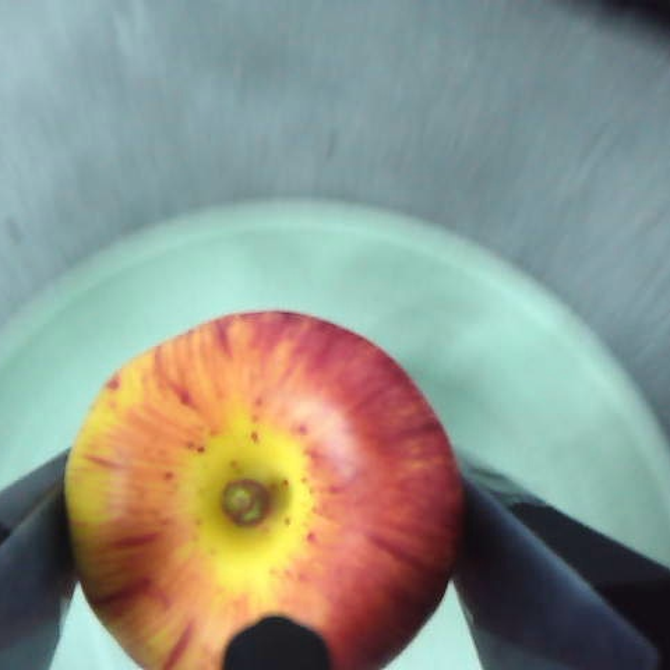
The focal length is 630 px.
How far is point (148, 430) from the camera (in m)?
0.096
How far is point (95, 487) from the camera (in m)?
0.097
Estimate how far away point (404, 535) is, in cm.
9.2
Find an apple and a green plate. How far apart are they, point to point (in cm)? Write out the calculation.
Apple: pixel (263, 468), depth ≈ 9.4 cm
Green plate: pixel (529, 397), depth ≈ 18.6 cm
Offset in the image plane ≈ 7.8 cm
Depth offset = 18.6 - 9.4 = 9.2 cm
Total distance = sqrt(offset in the image plane^2 + depth offset^2) = sqrt(7.8^2 + 9.2^2) = 12.1 cm
